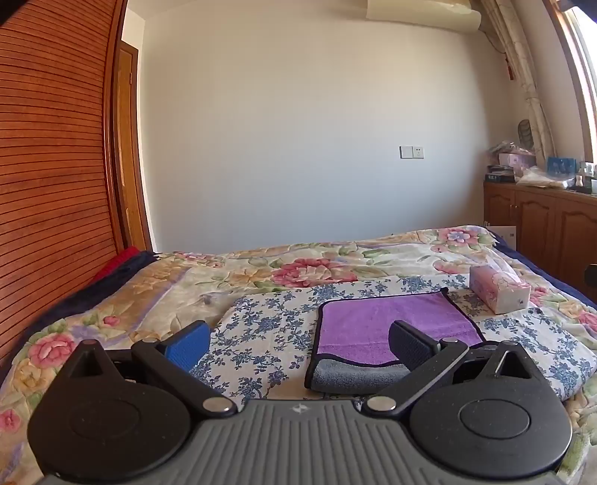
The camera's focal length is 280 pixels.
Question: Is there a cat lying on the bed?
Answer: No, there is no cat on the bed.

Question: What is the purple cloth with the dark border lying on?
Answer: The blue-flowered white cloth

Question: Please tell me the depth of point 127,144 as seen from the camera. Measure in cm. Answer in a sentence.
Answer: The estimated depth of point 127,144 from the camera is 138.7 cm.

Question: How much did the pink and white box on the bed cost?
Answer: Can't tell from the photo

